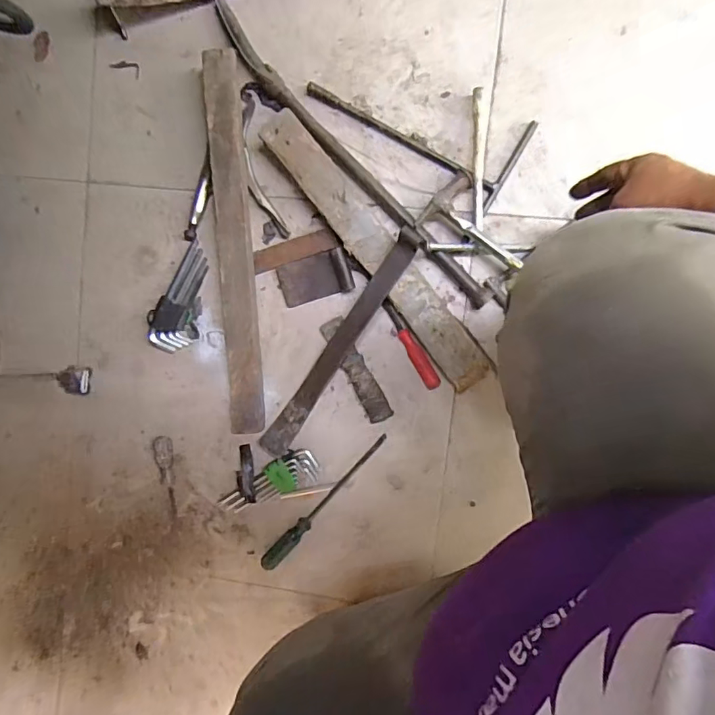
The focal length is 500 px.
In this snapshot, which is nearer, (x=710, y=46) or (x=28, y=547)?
(x=710, y=46)

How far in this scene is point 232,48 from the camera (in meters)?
0.704

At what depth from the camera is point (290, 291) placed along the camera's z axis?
0.741 metres

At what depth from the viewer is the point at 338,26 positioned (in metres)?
0.699

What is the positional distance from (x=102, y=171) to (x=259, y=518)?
596mm

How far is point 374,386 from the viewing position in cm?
72.7

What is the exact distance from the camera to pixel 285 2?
714 millimetres

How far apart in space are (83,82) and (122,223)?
22.0cm

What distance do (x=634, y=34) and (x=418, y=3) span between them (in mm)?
288

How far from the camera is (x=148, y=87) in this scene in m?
0.764

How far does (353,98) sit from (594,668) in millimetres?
708

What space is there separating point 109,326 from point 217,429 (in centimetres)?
23.3

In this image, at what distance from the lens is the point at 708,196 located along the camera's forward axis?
41.8 cm

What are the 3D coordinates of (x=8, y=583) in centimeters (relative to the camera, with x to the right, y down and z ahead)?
(-58.0, 37.6, 83.3)

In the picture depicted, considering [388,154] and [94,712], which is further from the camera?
[94,712]

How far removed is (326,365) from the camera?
737mm

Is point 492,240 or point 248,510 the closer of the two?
point 492,240

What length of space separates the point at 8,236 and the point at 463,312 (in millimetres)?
722

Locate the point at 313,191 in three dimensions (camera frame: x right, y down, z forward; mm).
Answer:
(-61, -229, 692)

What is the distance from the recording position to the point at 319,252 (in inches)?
29.08

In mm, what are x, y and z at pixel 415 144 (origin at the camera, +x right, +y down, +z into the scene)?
(81, -299, 703)
